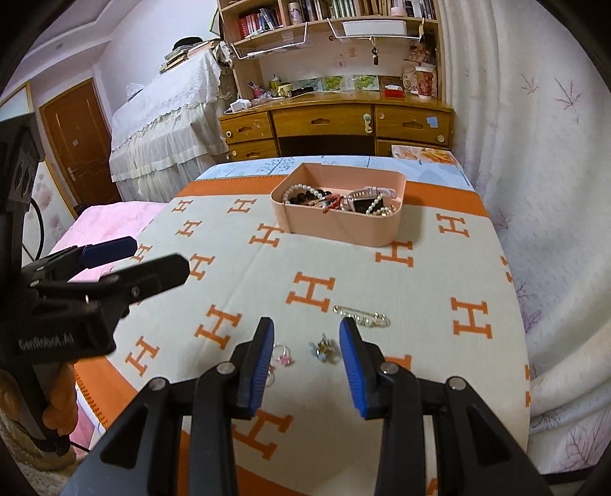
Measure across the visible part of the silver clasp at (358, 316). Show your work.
Physical span ≈ 5.5 cm
Endpoints: (334, 312), (390, 323)
Span in pixels = √((390 − 334)² + (323 − 312)²) = 57 px
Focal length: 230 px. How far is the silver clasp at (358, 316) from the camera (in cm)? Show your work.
Distance from the camera = focal length × physical span / span in pixels = 230 × 5.5 / 57 = 22.2 cm
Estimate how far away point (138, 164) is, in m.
1.38
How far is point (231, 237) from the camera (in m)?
0.34
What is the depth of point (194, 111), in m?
1.05
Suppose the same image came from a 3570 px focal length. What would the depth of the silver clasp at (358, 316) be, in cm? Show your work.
Distance from the camera = focal length × physical span / span in pixels = 3570 × 5.5 / 57 = 344.5 cm
